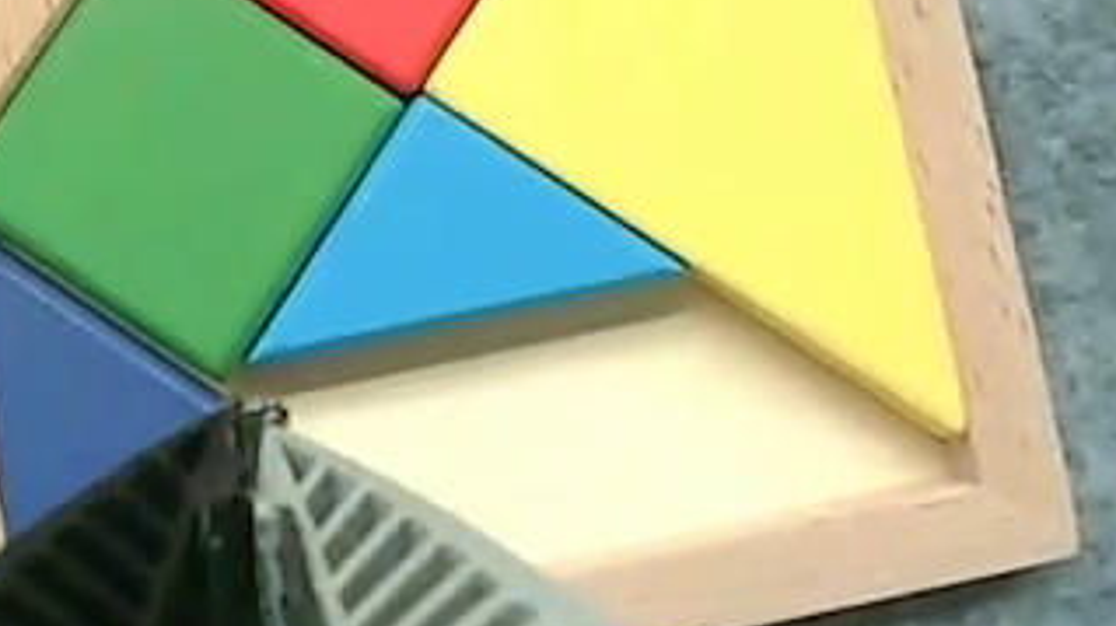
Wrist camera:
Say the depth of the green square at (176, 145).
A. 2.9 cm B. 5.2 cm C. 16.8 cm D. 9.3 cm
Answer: C.
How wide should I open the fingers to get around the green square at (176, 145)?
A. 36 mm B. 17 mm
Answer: A.
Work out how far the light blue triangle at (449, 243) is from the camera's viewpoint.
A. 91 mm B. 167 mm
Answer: B.
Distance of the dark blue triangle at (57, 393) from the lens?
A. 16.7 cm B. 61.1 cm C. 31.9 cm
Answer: A.
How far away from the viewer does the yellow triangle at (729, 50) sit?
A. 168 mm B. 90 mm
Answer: A.
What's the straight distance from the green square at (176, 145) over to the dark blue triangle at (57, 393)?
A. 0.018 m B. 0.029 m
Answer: B.
